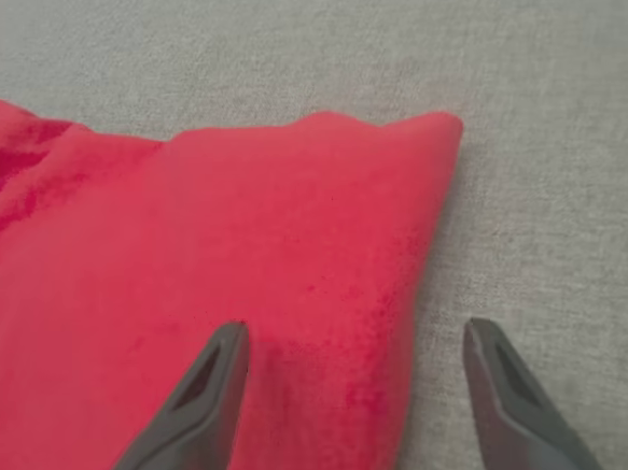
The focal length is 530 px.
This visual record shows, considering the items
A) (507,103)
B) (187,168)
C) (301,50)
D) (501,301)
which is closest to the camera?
(501,301)

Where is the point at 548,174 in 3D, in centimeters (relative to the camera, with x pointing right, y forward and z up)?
(5.5, 12.3, 1.4)

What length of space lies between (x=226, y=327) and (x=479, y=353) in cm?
4.7

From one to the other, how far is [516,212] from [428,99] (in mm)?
48

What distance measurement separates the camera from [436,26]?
0.559ft

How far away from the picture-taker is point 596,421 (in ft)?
0.31

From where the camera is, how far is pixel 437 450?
104mm

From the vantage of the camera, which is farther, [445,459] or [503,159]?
[503,159]

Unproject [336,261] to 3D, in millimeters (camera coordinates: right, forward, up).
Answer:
(5, 122, -6)

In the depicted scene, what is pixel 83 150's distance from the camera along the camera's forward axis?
203mm

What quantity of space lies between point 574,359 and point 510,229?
0.109 feet

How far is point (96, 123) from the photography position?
239mm

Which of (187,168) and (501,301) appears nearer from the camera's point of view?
(501,301)

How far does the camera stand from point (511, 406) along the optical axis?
0.08 m

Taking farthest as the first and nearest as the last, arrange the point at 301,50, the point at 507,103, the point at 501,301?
the point at 301,50 → the point at 507,103 → the point at 501,301

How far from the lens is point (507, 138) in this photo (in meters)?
0.13

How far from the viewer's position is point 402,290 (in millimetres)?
116

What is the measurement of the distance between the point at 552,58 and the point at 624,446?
0.330ft

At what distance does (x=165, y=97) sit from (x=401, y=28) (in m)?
0.10

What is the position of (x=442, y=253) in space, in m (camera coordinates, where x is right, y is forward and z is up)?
(0.031, 0.125, -0.004)

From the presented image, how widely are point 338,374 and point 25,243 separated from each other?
12.9cm

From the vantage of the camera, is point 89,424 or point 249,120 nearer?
point 89,424

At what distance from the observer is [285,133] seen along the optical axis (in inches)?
5.93
